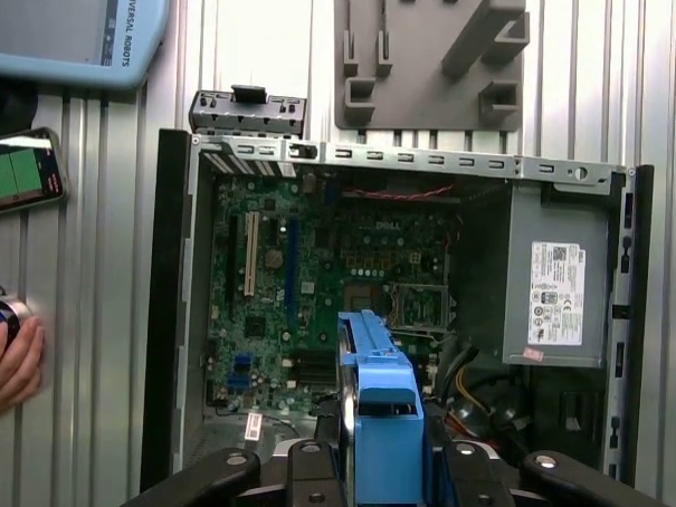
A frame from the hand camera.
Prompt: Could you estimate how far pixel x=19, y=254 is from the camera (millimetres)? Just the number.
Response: 468

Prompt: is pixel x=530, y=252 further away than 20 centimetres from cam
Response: yep

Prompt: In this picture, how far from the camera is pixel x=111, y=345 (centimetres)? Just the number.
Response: 47.3

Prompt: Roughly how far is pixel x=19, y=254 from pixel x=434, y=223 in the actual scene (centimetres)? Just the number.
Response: 44.0

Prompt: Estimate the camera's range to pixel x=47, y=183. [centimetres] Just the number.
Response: 45.7

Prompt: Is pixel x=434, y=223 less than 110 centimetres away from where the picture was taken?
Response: yep

